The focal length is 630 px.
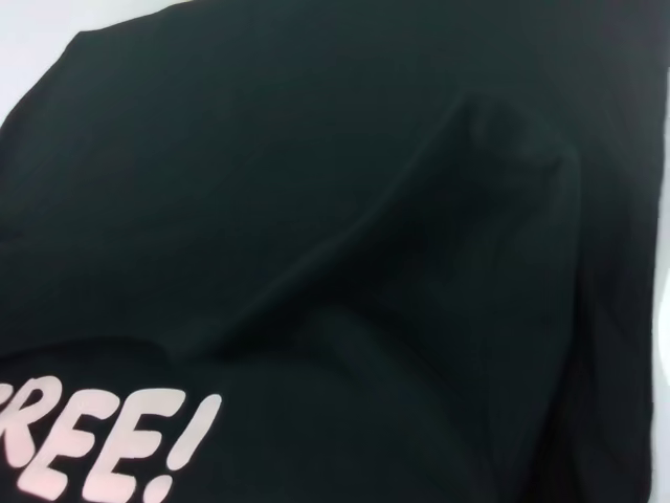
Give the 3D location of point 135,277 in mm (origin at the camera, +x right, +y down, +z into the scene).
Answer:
(-120, 14, 373)

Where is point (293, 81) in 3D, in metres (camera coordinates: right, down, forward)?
(-0.032, -0.117, 0.433)

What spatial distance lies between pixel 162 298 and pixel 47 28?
502mm

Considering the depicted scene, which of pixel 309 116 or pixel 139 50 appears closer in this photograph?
pixel 309 116

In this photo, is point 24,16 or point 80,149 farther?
point 24,16

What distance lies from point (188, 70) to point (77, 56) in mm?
176

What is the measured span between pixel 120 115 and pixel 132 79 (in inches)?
1.93

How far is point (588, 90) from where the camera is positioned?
314mm

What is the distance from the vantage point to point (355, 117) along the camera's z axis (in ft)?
1.245

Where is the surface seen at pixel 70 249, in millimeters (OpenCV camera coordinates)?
(-177, -2, 418)

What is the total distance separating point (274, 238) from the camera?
1.127ft

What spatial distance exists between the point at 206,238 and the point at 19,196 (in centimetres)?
21.1

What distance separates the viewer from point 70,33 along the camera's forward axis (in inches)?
26.27

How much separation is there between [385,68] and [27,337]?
272 mm

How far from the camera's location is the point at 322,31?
1.492 ft

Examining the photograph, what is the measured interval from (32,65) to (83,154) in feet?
0.769

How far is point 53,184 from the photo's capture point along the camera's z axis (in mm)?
481

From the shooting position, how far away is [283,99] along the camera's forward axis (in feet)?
1.394

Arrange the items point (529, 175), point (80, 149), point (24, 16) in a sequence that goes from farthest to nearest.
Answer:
point (24, 16), point (80, 149), point (529, 175)

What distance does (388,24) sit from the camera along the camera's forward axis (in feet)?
1.396

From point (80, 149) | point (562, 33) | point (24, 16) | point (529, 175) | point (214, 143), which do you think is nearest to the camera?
point (529, 175)

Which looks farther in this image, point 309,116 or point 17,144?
point 17,144

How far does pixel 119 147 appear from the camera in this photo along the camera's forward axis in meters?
0.476
